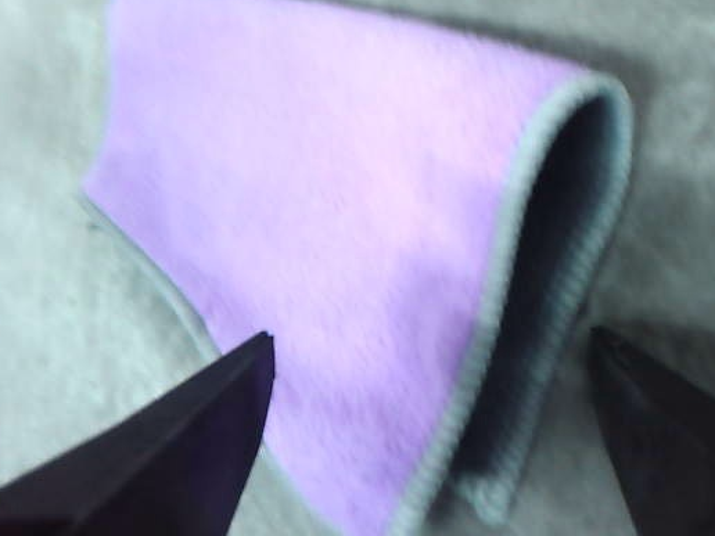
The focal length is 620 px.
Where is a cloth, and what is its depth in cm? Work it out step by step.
Location: (385, 193)
Endpoints: (280, 466), (387, 16)
Apparent size = sqrt((387 - 280)^2 + (466 - 16)^2) = 463 px
True size: about 11.8 cm
Distance = focal length * true size / apparent size = 620 * 11.8 / 463 = 15.8 cm
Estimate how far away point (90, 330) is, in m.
0.30
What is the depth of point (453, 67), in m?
0.14
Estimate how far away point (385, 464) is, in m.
0.13
